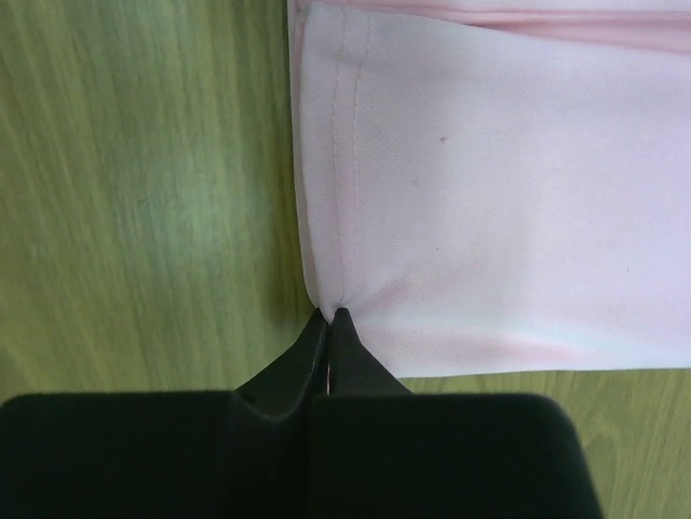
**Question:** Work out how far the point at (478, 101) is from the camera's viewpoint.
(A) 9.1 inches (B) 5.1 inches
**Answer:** B

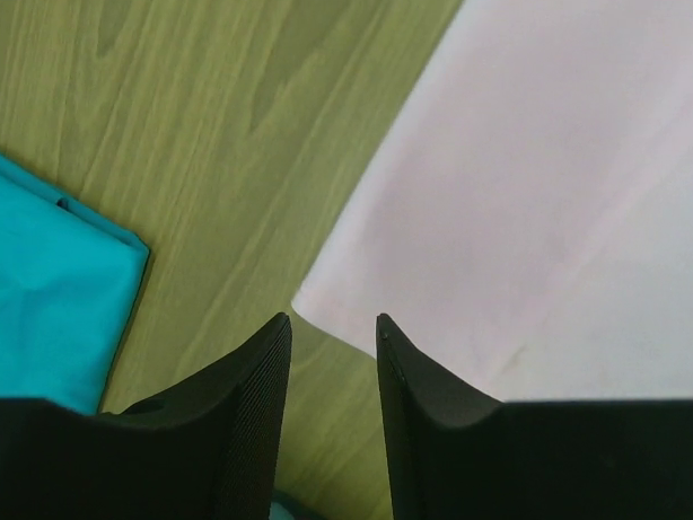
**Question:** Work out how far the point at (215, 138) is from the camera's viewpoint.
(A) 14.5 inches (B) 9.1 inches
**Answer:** B

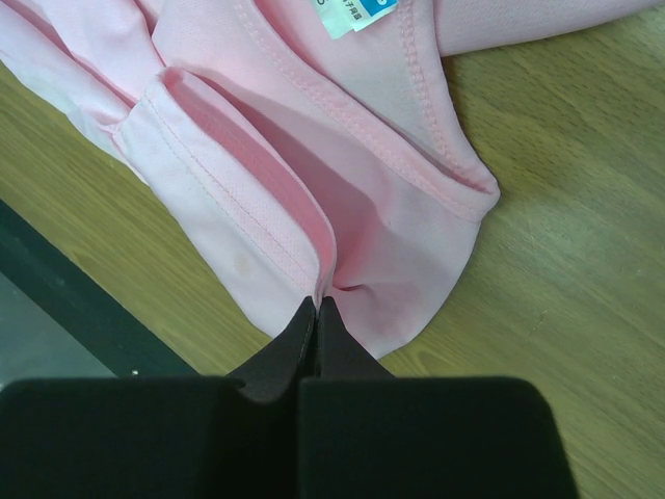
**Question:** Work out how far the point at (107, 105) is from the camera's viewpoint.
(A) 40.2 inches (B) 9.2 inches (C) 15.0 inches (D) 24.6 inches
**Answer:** B

